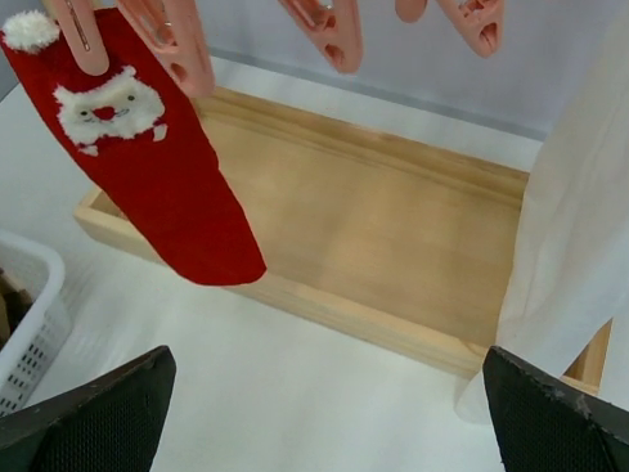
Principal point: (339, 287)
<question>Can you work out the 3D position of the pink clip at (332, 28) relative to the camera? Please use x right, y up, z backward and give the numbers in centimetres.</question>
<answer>(-0.3, 11.1, -21.4)</answer>
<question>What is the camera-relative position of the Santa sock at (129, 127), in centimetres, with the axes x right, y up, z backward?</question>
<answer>(-11.2, 8.5, -26.7)</answer>
